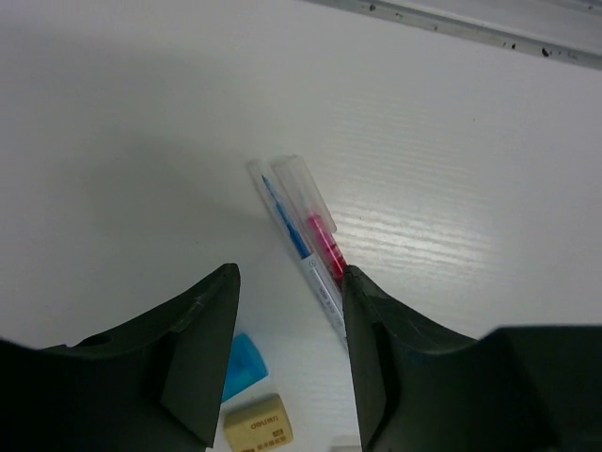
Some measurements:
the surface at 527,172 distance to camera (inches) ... 8
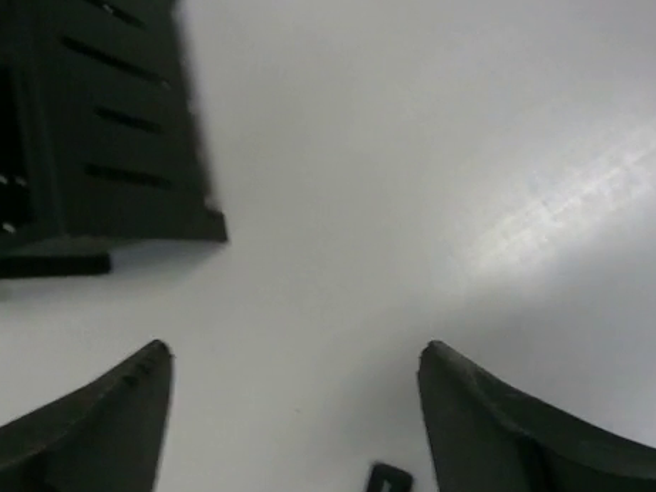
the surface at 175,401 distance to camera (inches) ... 14
